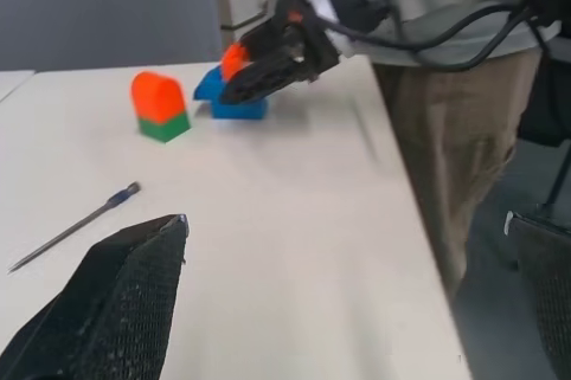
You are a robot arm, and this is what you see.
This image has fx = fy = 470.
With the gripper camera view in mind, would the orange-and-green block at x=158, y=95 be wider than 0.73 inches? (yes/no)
Yes
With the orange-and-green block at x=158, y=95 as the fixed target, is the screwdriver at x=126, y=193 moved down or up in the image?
Up
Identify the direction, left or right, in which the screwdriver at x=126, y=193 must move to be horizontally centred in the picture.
Right
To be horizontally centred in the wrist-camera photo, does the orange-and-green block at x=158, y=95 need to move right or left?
Right
